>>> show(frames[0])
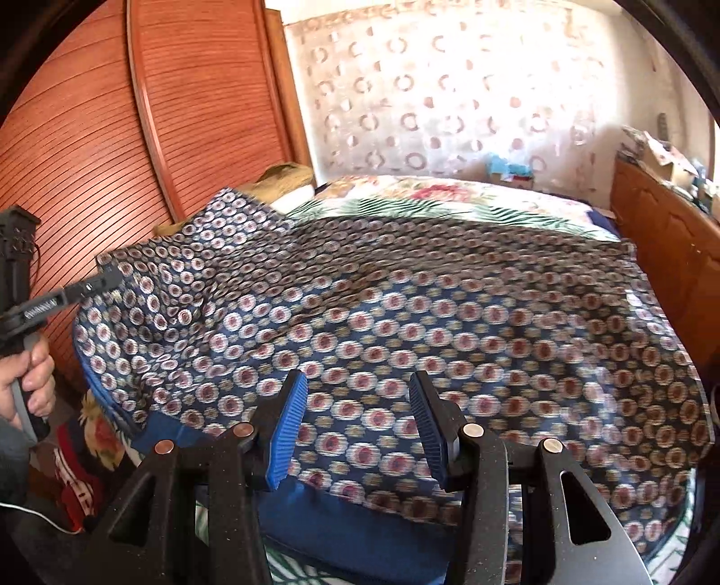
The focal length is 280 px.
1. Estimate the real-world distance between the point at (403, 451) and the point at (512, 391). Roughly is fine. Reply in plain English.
That's roughly 79 millimetres.
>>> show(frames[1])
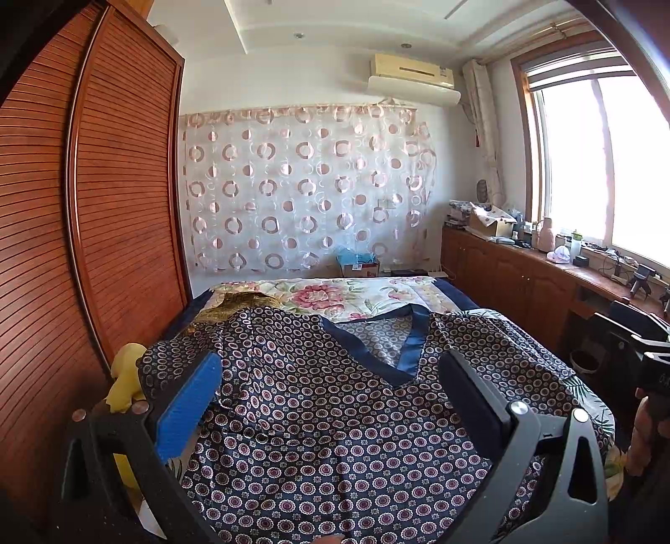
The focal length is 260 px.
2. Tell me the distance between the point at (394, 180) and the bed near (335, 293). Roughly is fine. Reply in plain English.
My estimate is 1235 millimetres.
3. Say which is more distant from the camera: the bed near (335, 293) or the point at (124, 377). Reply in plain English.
The bed near (335, 293) lies farther out.
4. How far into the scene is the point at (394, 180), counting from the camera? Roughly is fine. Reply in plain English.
2029 millimetres.
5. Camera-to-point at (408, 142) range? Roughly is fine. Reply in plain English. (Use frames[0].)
Maybe 1751 millimetres.
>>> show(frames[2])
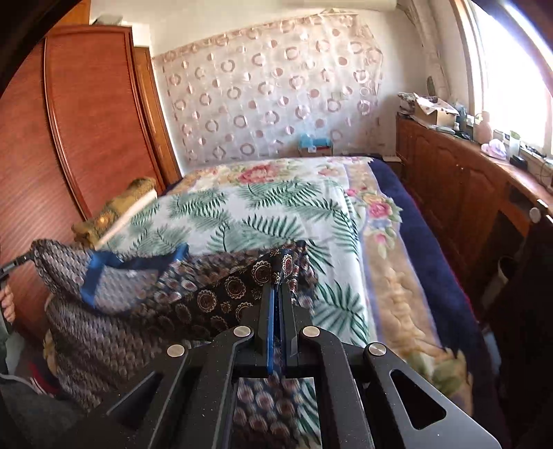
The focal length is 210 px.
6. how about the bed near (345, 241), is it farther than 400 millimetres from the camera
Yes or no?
no
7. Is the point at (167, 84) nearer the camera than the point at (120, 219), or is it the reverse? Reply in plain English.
The point at (120, 219) is closer to the camera.
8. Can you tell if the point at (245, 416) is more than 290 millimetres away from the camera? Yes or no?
no
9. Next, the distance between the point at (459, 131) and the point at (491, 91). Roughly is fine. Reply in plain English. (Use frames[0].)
They're about 402 millimetres apart.
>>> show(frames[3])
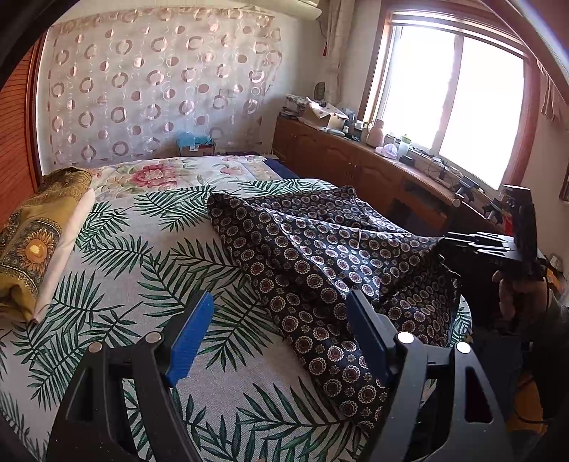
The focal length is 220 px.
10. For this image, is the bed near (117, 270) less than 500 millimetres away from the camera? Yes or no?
yes
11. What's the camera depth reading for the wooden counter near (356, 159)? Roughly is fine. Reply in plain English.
That's 1403 millimetres.
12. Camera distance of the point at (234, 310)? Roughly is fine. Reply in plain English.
Depth: 202 millimetres.
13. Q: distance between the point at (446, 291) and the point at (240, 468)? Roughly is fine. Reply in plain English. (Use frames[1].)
~1409 millimetres
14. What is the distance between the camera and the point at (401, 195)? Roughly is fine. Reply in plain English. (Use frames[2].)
About 861 millimetres.
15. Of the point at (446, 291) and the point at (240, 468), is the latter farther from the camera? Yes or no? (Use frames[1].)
no
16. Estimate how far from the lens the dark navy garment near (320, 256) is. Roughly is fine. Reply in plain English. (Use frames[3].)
Estimated at 228 millimetres.
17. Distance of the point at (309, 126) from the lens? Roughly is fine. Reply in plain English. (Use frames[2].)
I'd say 1851 millimetres.
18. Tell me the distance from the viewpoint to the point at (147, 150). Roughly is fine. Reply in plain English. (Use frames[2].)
Around 1200 millimetres.
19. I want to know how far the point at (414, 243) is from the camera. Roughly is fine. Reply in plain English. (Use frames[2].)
601 millimetres.
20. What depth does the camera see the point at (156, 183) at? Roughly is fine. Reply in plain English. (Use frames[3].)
925 millimetres or so.
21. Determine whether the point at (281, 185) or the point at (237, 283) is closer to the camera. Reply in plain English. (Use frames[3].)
The closer one is the point at (237, 283).
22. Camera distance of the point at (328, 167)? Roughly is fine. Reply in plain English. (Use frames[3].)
That's 1633 millimetres.
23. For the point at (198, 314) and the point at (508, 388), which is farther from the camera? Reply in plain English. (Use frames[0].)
That's the point at (198, 314).
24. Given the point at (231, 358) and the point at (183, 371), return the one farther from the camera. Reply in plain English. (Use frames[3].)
the point at (231, 358)
